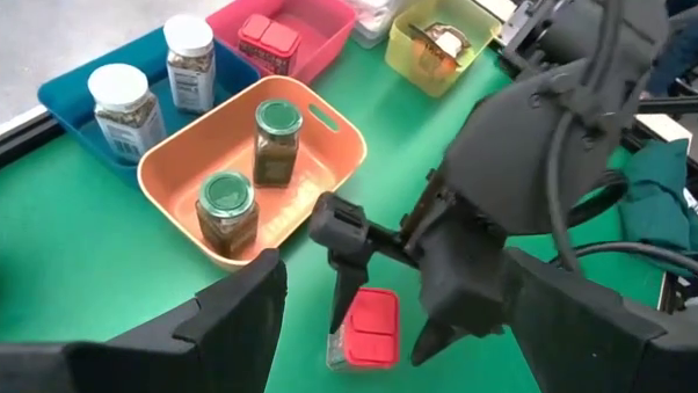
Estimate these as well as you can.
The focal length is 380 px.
Q: Check: the red lid at pixel column 368, row 332 nearer than 700 mm to camera? (yes/no)
A: Yes
Q: Which of these is closer to the viewer: the point at column 458, row 144 or the point at column 174, row 131?
A: The point at column 458, row 144
Q: Measure the red lid at pixel column 368, row 332 to the point at column 458, row 144, straight line. Roughly is fine.
A: Roughly 203 mm
Q: From this vantage point, how far off is the point at column 449, row 116? Roughly is fine.
A: Roughly 589 mm
Q: I need to know: is the point at column 9, row 123 over 1000 mm from the camera? (yes/no)
A: No
Q: hey which is further back, the point at column 617, row 276 or the point at column 502, row 96
A: The point at column 617, row 276
Q: Not the pixel distance, the real one: how far is the point at column 502, row 96 from the point at column 24, row 266? Roughly is fine.
A: Roughly 425 mm
Q: Tell me the distance between the camera and the point at column 24, row 266. Roughly is fine.
A: Roughly 348 mm
